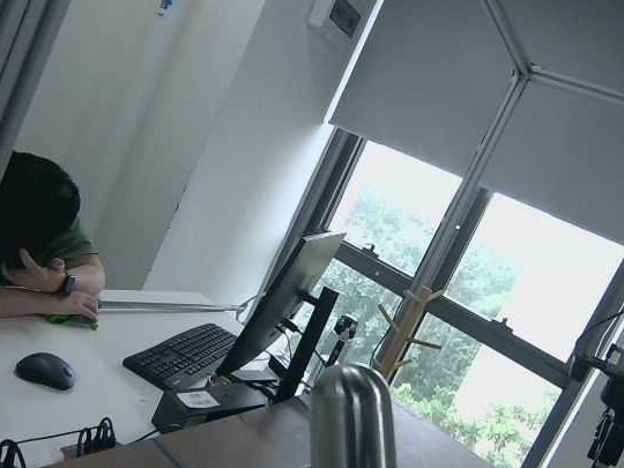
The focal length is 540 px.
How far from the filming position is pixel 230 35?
7.776 feet

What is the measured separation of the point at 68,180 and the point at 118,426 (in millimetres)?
547

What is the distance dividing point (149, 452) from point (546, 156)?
7.514ft

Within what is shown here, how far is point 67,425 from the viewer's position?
944 mm

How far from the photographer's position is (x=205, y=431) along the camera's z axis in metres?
0.923

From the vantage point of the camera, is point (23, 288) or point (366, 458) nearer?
point (366, 458)

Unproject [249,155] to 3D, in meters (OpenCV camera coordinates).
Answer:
(-0.311, -0.389, 2.673)

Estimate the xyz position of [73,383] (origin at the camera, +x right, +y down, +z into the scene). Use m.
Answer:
(-0.469, 0.293, 1.059)

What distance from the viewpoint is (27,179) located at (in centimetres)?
112.3

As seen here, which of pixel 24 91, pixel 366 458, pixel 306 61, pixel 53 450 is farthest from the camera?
pixel 306 61

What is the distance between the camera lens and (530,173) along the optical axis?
254.8 cm

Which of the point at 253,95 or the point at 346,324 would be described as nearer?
the point at 346,324

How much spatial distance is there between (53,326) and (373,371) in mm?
1284

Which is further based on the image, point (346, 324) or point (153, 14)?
point (153, 14)

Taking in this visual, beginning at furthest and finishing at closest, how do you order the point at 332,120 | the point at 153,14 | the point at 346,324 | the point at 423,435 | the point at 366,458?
1. the point at 332,120
2. the point at 153,14
3. the point at 346,324
4. the point at 423,435
5. the point at 366,458

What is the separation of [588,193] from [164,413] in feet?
7.021

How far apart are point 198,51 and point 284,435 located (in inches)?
75.58

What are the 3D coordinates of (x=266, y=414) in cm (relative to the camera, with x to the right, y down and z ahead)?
(-9.2, 36.3, 107.8)

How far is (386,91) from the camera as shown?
2914mm

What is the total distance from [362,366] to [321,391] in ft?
0.043

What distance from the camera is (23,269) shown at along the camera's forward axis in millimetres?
1171

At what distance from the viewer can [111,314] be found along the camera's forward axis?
4.781 ft

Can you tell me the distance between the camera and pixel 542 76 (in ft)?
4.485
